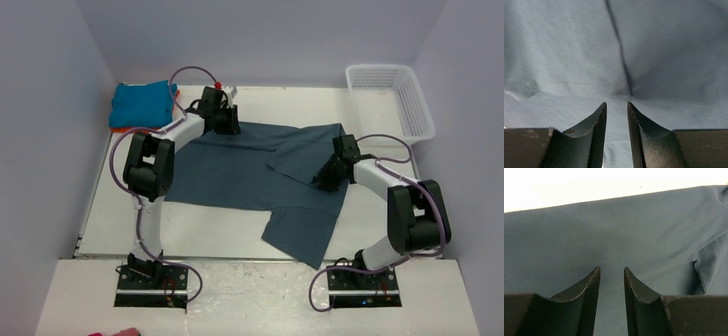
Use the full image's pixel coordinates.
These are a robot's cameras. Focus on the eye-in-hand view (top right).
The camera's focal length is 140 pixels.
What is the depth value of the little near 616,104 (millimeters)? Its depth is about 167 millimeters.
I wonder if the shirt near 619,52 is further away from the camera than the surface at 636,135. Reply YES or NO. YES
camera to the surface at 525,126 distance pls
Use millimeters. Depth: 370 millimeters.
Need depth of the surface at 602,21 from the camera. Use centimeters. 11.1 centimeters.
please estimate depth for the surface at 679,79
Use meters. The camera is 0.117 meters from the surface at 679,79.
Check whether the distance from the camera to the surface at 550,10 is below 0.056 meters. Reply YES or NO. NO
